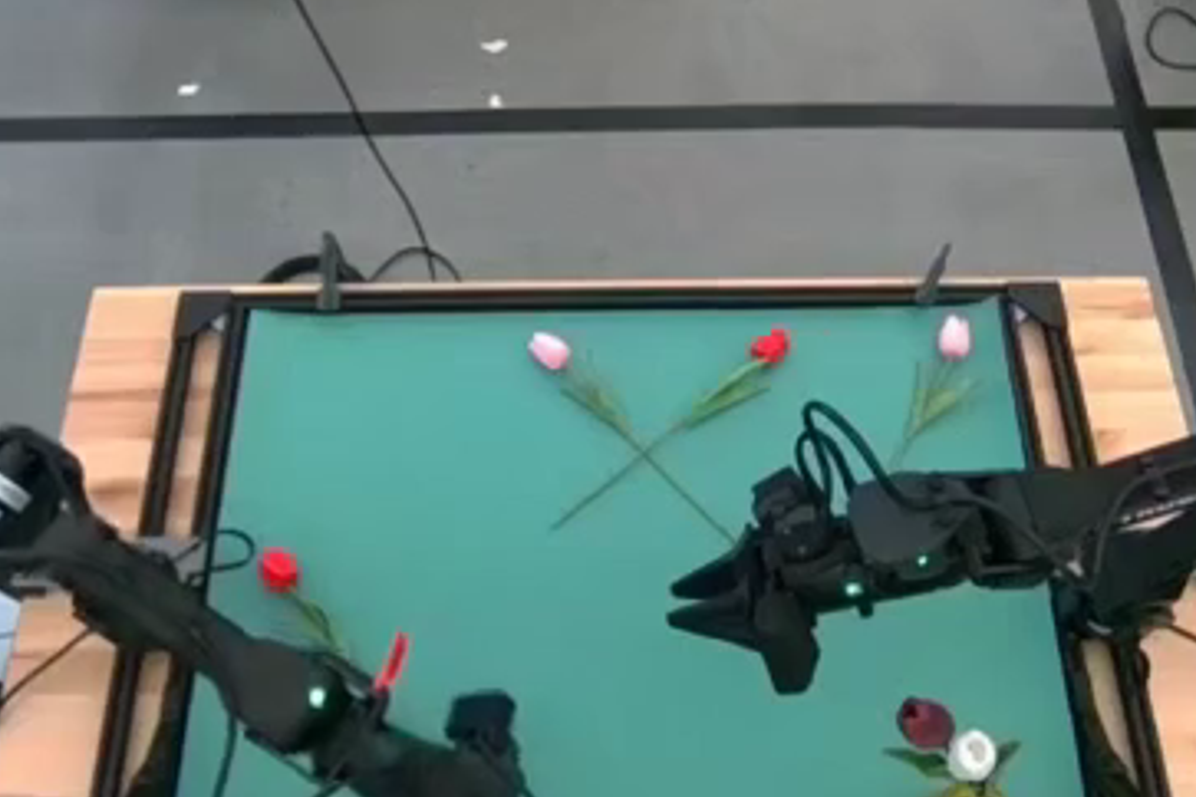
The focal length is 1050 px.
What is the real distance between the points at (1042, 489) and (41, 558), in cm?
65.0
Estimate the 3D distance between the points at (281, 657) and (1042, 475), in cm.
53.6
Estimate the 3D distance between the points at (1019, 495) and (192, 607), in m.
0.56
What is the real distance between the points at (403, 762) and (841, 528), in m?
0.34
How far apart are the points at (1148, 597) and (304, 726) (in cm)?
68.8
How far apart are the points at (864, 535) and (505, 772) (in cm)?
31.5
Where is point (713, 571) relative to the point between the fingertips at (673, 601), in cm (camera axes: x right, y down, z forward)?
3.1, -2.2, 0.8
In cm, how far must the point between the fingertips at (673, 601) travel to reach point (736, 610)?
6.1
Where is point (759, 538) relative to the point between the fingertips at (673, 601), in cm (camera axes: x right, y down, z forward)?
6.5, -4.7, 0.1
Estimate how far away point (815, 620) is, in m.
0.76
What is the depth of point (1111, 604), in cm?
90.6
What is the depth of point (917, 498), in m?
0.66
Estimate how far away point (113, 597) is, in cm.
66.5
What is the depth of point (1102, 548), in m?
0.92
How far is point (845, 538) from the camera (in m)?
0.74
